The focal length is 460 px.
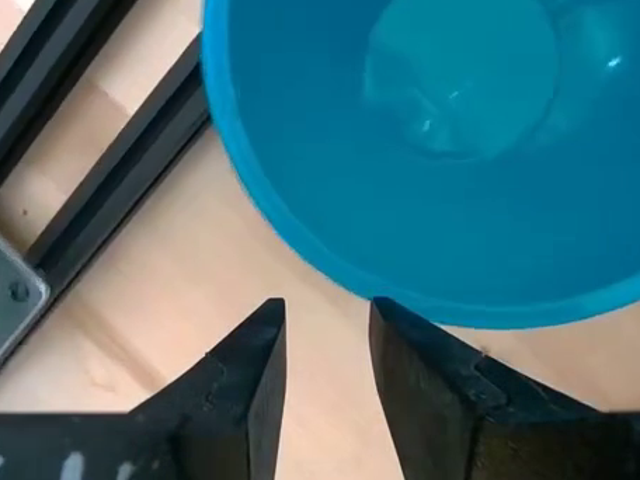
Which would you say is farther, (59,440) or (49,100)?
(49,100)

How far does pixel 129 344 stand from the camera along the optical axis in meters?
0.22

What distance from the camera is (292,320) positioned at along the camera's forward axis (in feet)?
0.70

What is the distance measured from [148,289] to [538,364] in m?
0.18

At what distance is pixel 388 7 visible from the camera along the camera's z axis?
0.17 metres

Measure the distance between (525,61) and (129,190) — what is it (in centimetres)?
16.5

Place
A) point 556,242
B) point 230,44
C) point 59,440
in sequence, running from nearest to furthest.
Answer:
1. point 59,440
2. point 230,44
3. point 556,242

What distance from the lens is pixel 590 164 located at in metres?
0.16

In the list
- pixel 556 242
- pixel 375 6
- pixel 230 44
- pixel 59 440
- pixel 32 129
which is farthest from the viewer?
pixel 32 129

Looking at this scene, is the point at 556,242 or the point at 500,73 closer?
the point at 556,242

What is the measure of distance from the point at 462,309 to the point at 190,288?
0.425 feet

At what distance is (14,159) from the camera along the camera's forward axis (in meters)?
0.20

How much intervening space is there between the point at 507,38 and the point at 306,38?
0.252 feet

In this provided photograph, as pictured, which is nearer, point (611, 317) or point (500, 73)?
point (500, 73)

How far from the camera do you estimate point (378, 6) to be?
0.567 ft

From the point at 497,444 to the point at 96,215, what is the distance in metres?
0.18

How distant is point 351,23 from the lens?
0.17m

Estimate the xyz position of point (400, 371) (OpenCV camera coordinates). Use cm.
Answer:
(1.4, 2.4, 8.3)

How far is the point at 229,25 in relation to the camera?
0.412 ft

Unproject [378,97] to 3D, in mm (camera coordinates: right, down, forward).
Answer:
(22, -56, 180)

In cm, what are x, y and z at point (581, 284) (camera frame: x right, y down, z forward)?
(7.4, 1.3, 13.4)

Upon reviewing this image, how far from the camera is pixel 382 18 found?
17.5 centimetres

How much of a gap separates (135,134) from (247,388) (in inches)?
6.07
